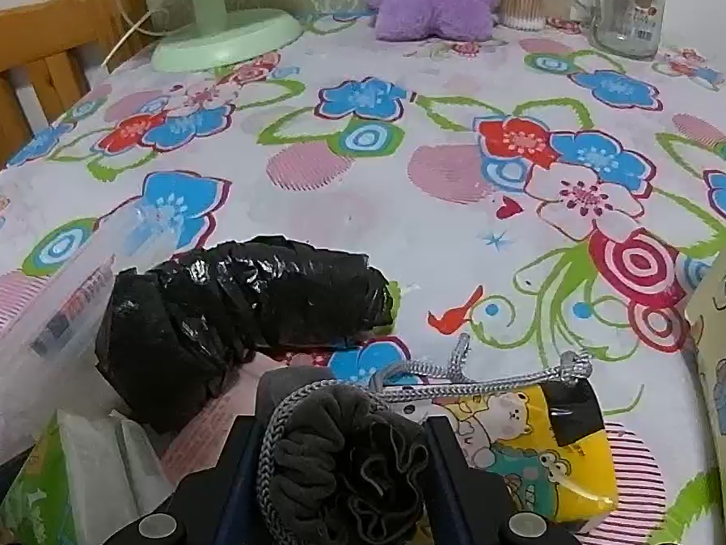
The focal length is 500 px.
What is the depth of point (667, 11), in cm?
45.3
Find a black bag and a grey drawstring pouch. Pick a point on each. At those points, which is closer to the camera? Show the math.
Black bag: at (239, 310), depth ≈ 16.5 cm
Grey drawstring pouch: at (344, 479), depth ≈ 9.7 cm
Compare the depths: 9.7 < 16.5
Closer to the camera: grey drawstring pouch
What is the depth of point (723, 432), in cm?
13.0
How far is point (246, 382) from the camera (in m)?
0.175
